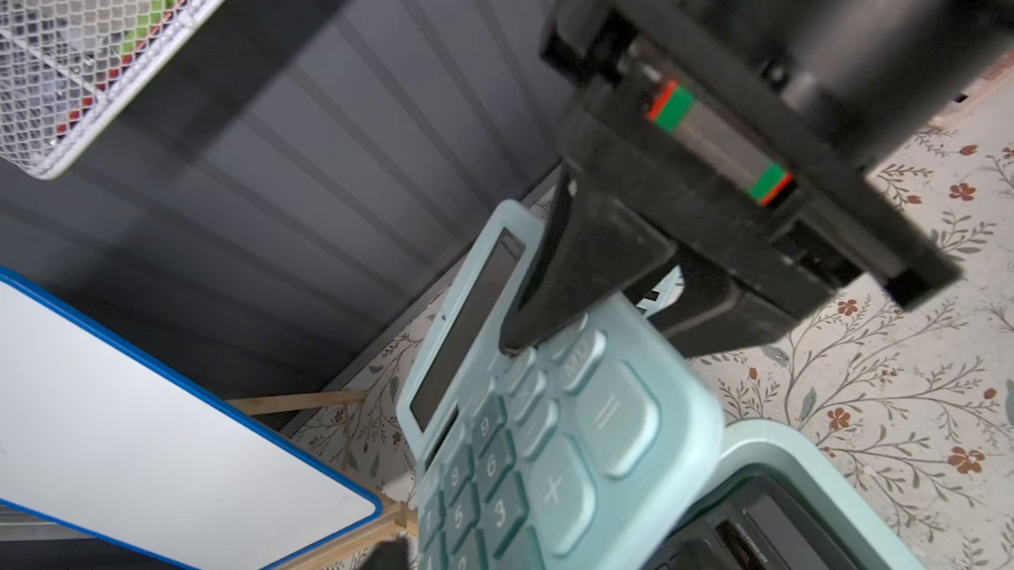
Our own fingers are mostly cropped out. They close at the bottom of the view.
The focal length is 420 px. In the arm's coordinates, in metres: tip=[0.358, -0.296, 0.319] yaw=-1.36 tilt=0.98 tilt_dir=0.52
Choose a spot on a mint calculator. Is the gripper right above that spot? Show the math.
Mint calculator: at (555, 468)
Where the gripper would land: (536, 560)
Offset right in the picture ~ 0.008 m
Offset up in the picture ~ 0.018 m
Picture right, in the arm's axes = (cos(yaw), sin(yaw)) = (cos(-1.36), sin(-1.36)) = (0.209, -0.978)
Picture up, in the arm's axes = (-sin(yaw), cos(yaw)) = (0.978, 0.209)
Move = offset right * picture right + offset up * picture up = 0.008 * (0.209, -0.978) + 0.018 * (0.978, 0.209) = (0.019, -0.004) m
New position = tip + move = (0.358, -0.296) + (0.019, -0.004) = (0.377, -0.300) m
Distance to move = sqrt(0.019**2 + (-0.004)**2) = 0.019 m
Lined up (within 0.02 m)? 0.019 < 0.02, so yes
